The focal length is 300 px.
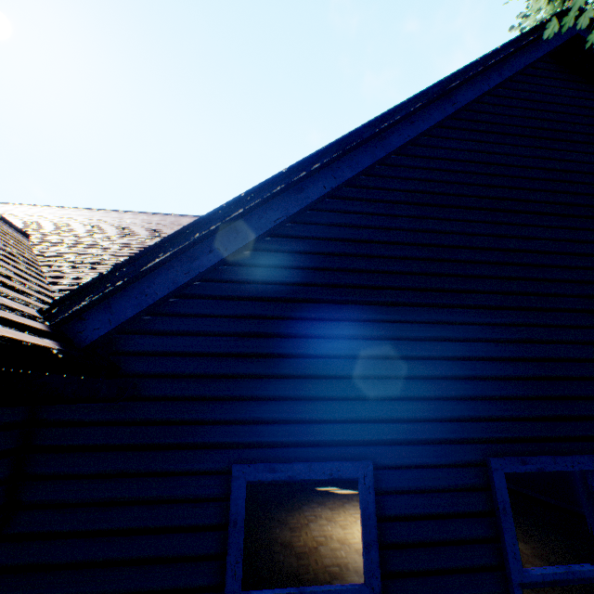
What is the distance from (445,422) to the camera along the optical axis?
2441 mm

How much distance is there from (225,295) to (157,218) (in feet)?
20.1

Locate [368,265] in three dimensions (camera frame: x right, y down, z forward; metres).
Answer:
(0.68, -0.30, 2.82)

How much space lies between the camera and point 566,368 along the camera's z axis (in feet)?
8.95

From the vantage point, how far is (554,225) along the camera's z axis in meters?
3.26

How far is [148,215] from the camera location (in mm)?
7918

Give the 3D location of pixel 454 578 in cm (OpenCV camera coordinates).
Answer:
(112, 200, 211)

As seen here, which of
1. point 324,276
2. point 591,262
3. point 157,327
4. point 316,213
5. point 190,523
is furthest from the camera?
point 591,262

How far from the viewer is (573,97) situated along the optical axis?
401cm

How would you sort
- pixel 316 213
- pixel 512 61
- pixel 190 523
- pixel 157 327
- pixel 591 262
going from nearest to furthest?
pixel 190 523 → pixel 157 327 → pixel 316 213 → pixel 591 262 → pixel 512 61

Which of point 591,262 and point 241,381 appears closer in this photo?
point 241,381

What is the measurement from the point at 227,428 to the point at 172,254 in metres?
1.35

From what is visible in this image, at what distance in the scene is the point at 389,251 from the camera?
9.53 feet

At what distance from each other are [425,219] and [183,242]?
7.81 ft

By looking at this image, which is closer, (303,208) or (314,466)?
(314,466)

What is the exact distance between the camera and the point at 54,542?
6.25 feet

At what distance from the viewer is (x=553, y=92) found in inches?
157

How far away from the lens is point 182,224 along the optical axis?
23.0 ft

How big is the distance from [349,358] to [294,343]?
481 mm

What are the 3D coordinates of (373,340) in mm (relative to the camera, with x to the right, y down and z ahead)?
(670, 378, 2600)

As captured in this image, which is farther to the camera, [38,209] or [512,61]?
[38,209]

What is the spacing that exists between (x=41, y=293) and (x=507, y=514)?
156 inches

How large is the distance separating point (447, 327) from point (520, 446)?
1.10 m
